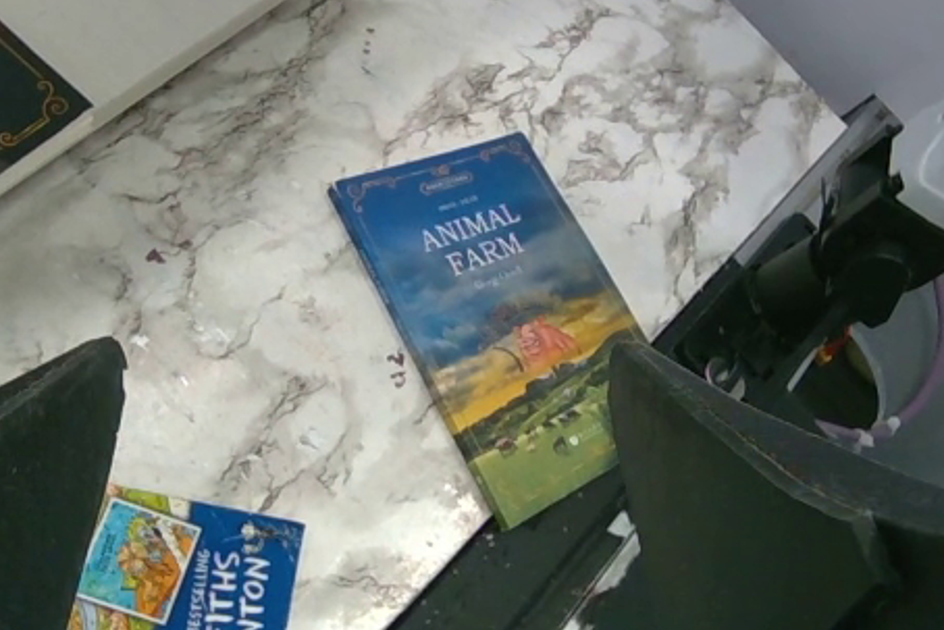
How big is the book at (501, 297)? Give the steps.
Actual size ≈ 20.6 cm
Edge pixels: (430, 159), (595, 477)
Size in pixels = √((595 − 430)² + (477 − 159)²) = 358 px
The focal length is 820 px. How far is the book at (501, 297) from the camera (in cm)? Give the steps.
Distance = focal length × actual size / size in pixels = 820 × 20.6 / 358 = 47.2 cm
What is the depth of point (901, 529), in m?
0.065
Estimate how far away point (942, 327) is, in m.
0.634
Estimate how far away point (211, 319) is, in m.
0.407
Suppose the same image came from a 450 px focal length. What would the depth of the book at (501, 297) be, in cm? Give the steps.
Distance = focal length × actual size / size in pixels = 450 × 20.6 / 358 = 25.9 cm
